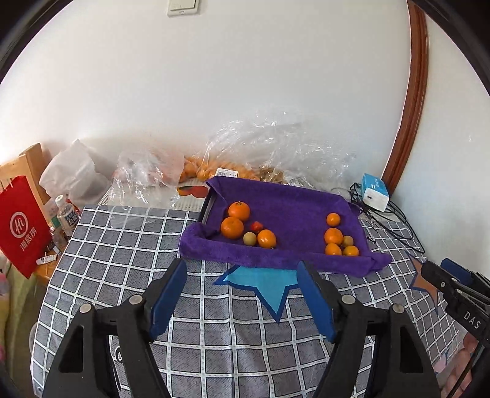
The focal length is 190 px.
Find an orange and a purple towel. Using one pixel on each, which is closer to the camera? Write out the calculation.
Orange: at (232, 227), depth ≈ 32.2 cm
Purple towel: at (295, 213), depth ≈ 41.2 cm
Compare the depths: 32.2 < 41.2
Closer to the camera: orange
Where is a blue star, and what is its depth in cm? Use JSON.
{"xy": [271, 285], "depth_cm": 27.5}
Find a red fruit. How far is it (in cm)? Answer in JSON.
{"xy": [256, 227], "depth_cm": 34.1}
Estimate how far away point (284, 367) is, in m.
0.174
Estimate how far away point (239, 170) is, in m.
0.475
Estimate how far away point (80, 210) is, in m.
0.398
